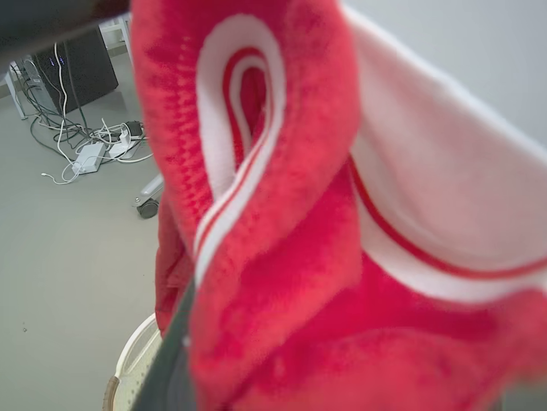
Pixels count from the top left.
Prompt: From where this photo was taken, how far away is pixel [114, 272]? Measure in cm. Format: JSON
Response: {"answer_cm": 68.3}

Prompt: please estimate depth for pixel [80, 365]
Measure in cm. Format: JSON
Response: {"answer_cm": 51.3}

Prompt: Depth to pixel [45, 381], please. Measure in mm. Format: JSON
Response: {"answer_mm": 489}

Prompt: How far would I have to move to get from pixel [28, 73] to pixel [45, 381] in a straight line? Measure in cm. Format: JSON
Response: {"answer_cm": 158.0}

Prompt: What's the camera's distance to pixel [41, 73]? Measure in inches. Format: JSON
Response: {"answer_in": 51.1}

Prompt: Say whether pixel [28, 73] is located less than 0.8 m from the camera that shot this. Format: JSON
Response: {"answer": false}

